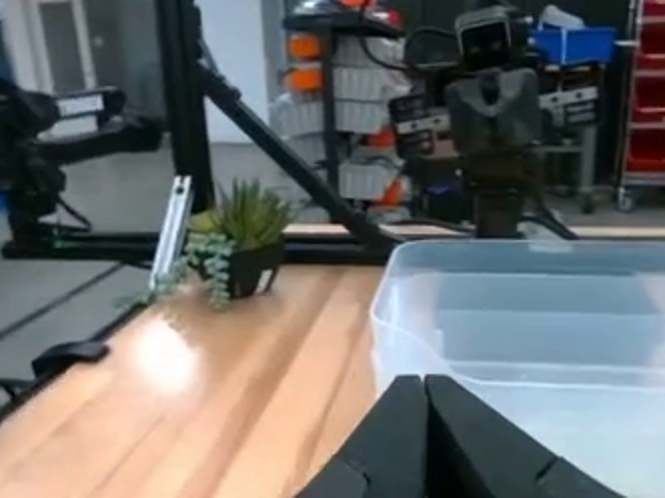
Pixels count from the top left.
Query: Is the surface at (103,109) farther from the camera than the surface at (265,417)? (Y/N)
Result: Y
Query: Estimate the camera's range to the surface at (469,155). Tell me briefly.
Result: Close to 52.8 centimetres.
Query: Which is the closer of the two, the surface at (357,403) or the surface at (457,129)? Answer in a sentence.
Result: It's the surface at (357,403).
